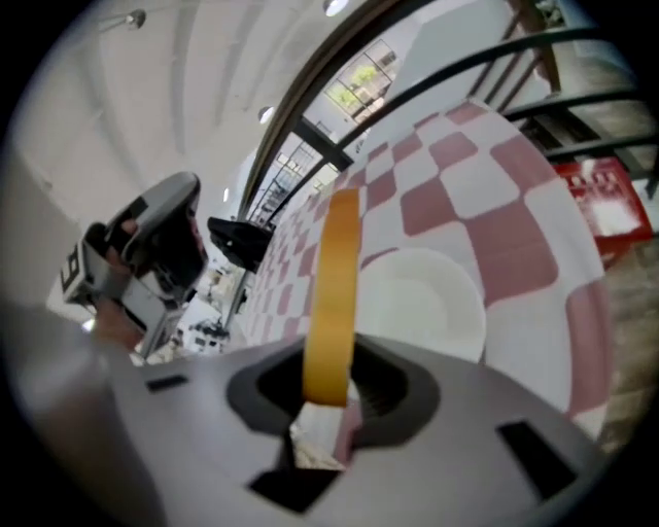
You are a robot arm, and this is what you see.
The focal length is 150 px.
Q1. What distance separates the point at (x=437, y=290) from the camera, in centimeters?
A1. About 12.8 cm

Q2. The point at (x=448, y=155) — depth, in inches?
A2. About 6.5 in

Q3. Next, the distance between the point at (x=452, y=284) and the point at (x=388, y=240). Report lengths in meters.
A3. About 0.103 m

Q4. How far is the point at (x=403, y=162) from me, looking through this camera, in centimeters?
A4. About 23.9 cm

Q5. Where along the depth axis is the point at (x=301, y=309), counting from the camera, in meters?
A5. About 0.314 m

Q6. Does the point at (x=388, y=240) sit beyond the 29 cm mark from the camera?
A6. No

